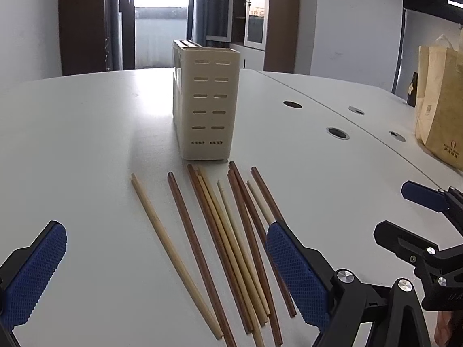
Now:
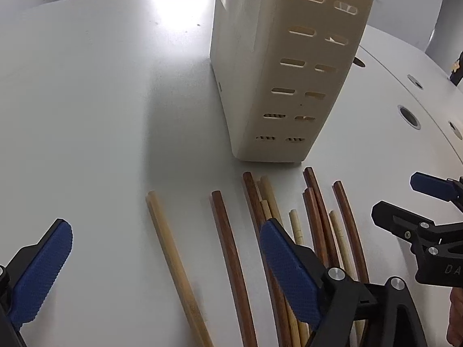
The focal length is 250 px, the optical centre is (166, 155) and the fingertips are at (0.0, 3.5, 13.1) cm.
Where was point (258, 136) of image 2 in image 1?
[192, 141]
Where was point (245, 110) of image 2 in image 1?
[183, 127]
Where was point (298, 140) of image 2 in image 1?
[219, 143]
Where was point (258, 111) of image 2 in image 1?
[188, 125]
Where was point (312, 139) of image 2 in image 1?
[228, 142]
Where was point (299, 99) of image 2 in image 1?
[210, 115]
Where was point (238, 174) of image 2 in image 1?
[184, 166]
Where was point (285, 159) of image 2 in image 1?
[216, 157]
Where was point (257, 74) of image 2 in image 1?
[184, 106]
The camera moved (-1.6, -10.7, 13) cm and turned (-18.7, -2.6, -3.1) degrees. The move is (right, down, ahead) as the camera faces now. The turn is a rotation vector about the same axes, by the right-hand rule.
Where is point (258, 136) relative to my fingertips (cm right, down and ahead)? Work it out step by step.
In image 1: (192, 141)
Lens distortion: small
Without the rotation = (192, 141) rotated by (18.7, 2.6, 3.1) degrees = (209, 56)
Parallax in y = 56 − 136 = -80 px
Pixels from centre = 56 − 155 = -99 px
Depth = (focal length × move down − pixels from centre × move ahead) ÷ parallax = (250 × (-10.7) − (-99) × 13) ÷ (-80) = (-2675 − (-1287)) ÷ (-80) = -1388 ÷ (-80) = 17.4 cm
Right of the camera ≈ 6.7 cm
Down from the camera ≈ -1.4 cm
Offset = (right, down, depth) − fingertips = (6.7, -1.4, 17.4) − (0.0, 3.5, 13.1) = (6.7, -4.9, 4.3) cm
Between the fingers? no
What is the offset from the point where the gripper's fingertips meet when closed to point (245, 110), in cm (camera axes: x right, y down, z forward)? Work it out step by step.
In image 1: (183, 127)
Lens distortion: small
Without the rotation = (183, 127) rotated by (18.7, 2.6, 3.1) degrees = (201, 39)
Parallax in y = 39 − 110 = -71 px
Pixels from centre = 39 − 155 = -116 px
Depth = (focal length × move down − pixels from centre × move ahead) ÷ parallax = (250 × (-10.7) − (-116) × 13) ÷ (-71) = (-2675 − (-1508)) ÷ (-71) = -1167 ÷ (-71) = 16.4 cm
Right of the camera ≈ 5.5 cm
Down from the camera ≈ -3.1 cm
Offset = (right, down, depth) − fingertips = (5.5, -3.1, 16.4) − (0.0, 3.5, 13.1) = (5.5, -6.6, 3.3) cm
Between the fingers? no
